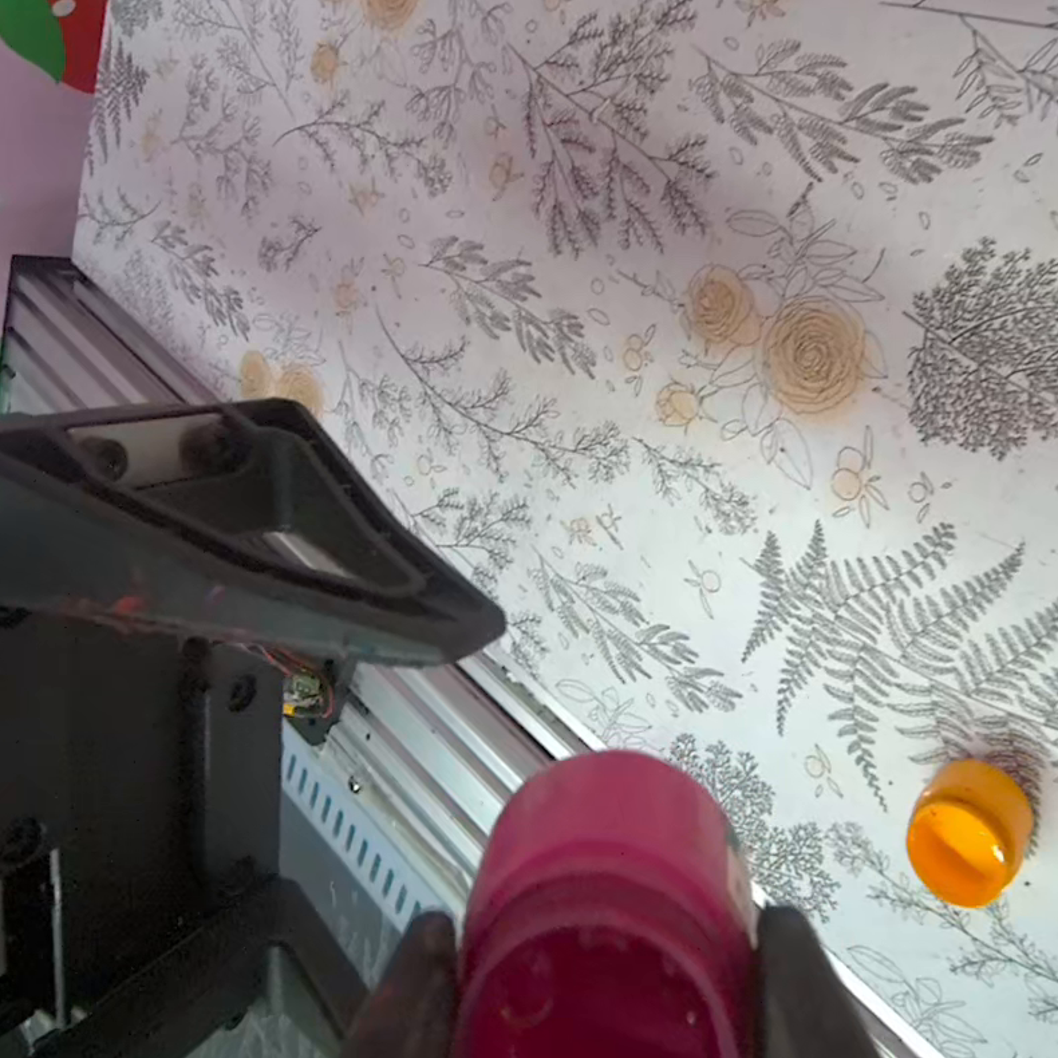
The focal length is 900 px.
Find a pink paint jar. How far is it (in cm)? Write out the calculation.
Location: (603, 1010)
Opposite edges: (460, 997), (750, 1018)
Size in the image = √((750 - 460)² + (1018 - 997)²) = 291 px
Actual size ≈ 2.6 cm
Distance = focal length × actual size / size in the image = 900 × 2.6 / 291 = 8.0 cm
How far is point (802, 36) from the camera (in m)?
0.311
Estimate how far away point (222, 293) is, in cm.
52.3
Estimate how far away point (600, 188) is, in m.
0.364
